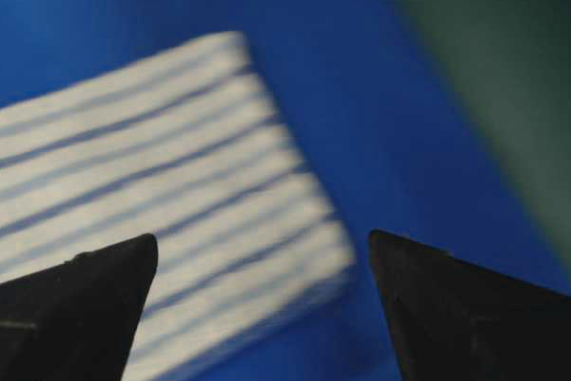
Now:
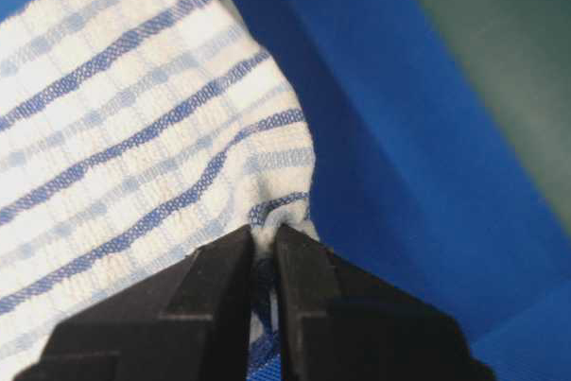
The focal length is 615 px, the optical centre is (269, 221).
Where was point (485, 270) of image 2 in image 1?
[494, 262]
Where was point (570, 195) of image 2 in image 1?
[566, 203]
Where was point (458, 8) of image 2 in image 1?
[471, 48]
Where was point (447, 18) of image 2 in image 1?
[462, 56]
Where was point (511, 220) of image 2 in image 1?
[516, 223]
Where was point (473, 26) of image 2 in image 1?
[483, 63]
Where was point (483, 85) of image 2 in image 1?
[492, 111]
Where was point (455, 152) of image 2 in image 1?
[468, 165]
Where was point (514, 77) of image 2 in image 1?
[518, 105]
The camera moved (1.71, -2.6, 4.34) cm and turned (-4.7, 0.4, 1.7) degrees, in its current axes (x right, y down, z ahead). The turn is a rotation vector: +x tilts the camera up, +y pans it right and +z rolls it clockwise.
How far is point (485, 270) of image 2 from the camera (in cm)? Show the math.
Same point in image 1: (494, 262)
Lens distortion: small
Corrected for the turn = (494, 262) rotated by (4.7, -0.4, -1.7) degrees = (489, 205)
Shift in y = 205 - 270 = -65 px
Pixels from centre = 205 - 221 = -16 px
Depth = (focal length * move down - pixels from centre * move ahead) / shift = (615 * (-2.6) - (-16) * 4.34) / (-65) = (-1599 - (-69.44)) / (-65) = -1529.56 / (-65) = 23.5 cm
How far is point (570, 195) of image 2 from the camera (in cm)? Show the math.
Same point in image 1: (566, 203)
Lens distortion: small
Corrected for the turn = (566, 203) rotated by (4.7, -0.4, -1.7) degrees = (561, 144)
Shift in y = 144 - 195 = -51 px
Pixels from centre = 144 - 221 = -77 px
Depth = (focal length * move down - pixels from centre * move ahead) / shift = (615 * (-2.6) - (-77) * 4.34) / (-51) = (-1599 - (-334.18)) / (-51) = -1264.82 / (-51) = 24.8 cm
